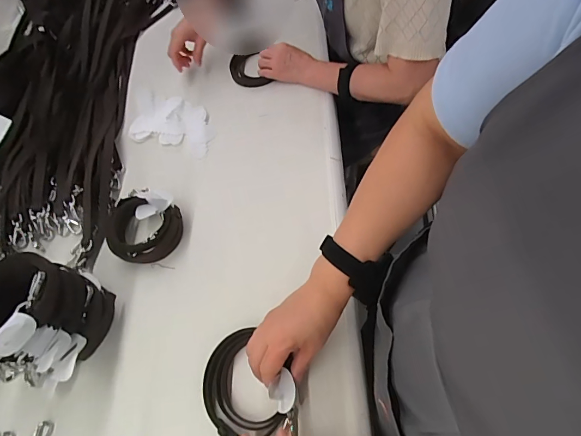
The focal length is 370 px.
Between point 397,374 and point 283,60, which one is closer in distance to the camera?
point 397,374

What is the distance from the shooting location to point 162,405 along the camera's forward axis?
19.17 inches

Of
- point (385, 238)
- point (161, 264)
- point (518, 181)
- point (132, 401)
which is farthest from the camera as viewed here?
point (161, 264)

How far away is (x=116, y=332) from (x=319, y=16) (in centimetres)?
75.5

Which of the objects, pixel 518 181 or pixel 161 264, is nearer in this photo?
pixel 518 181

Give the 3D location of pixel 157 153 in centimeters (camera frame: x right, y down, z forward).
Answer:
(-24.7, -11.9, 67.7)

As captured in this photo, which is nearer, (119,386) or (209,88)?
(119,386)

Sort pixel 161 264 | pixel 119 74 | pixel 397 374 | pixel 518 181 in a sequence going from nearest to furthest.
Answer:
pixel 518 181 → pixel 397 374 → pixel 161 264 → pixel 119 74

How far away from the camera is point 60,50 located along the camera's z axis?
0.768 m

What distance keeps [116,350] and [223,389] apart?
17.0cm

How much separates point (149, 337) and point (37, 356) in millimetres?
137

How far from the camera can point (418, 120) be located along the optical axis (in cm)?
35.1

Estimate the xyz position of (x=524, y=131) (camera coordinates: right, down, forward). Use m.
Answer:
(0.130, -0.048, 0.208)

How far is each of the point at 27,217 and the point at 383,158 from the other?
22.83 inches

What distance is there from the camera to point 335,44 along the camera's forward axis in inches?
27.35

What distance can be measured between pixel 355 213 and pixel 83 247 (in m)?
0.437

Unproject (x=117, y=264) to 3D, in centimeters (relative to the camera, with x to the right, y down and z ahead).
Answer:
(-25.6, 6.8, 54.0)

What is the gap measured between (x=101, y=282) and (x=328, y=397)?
0.354 m

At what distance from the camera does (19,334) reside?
394 millimetres

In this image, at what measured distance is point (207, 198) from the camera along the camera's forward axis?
65.0cm

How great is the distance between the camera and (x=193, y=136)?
0.678 metres

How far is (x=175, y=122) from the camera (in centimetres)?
70.2

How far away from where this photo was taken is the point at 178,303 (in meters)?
0.552
